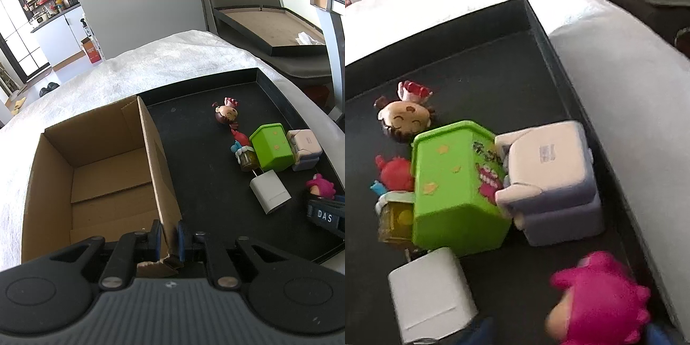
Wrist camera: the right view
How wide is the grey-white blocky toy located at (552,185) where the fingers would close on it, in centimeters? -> 4.1 centimeters
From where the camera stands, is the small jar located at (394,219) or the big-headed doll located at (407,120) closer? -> the small jar
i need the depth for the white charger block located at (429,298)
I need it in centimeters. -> 16.4 centimeters
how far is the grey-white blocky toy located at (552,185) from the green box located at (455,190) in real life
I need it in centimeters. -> 4.1 centimeters
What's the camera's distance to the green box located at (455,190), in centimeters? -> 16.3 centimeters
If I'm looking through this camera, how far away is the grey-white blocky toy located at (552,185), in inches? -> 6.2 inches
